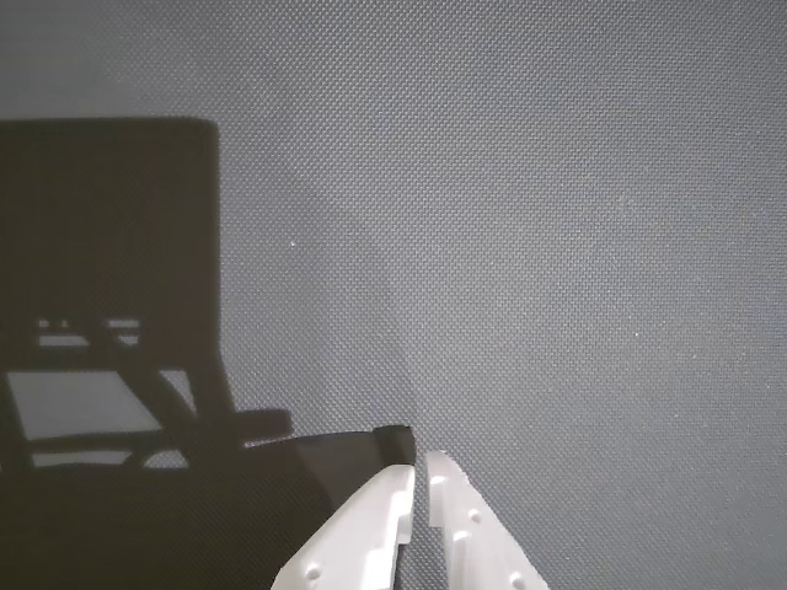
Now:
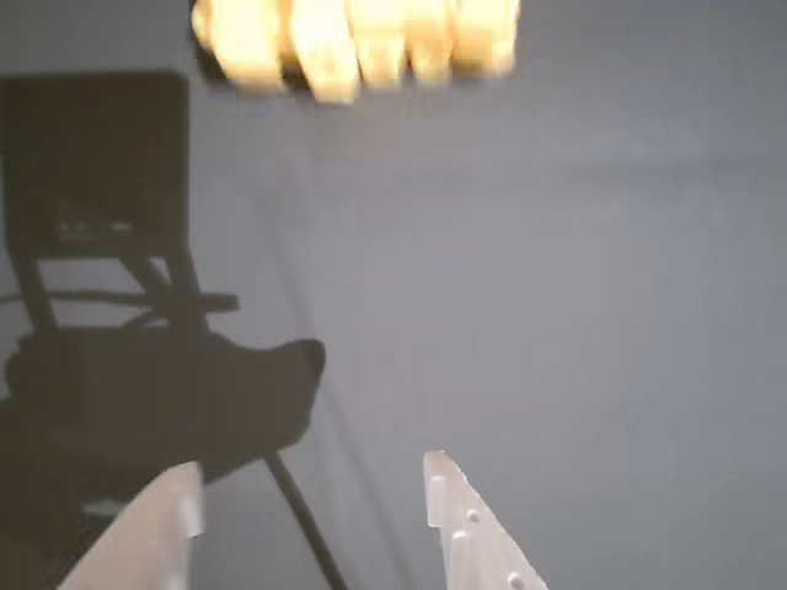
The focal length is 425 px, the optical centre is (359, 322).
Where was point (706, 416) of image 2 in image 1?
out of view
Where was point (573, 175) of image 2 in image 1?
out of view
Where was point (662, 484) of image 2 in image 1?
out of view
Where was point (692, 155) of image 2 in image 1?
out of view
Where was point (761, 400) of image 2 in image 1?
out of view
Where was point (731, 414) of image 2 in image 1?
out of view
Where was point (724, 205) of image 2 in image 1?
out of view
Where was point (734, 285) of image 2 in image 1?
out of view
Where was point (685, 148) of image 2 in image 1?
out of view
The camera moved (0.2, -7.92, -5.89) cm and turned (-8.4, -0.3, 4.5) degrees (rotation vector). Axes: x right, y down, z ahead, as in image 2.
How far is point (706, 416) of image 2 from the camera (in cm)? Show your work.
In image 1: out of view, so can't triangulate
Estimated depth ~ 16.6 cm
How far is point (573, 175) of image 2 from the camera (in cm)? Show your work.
In image 1: out of view, so can't triangulate
Estimated depth ~ 14.9 cm
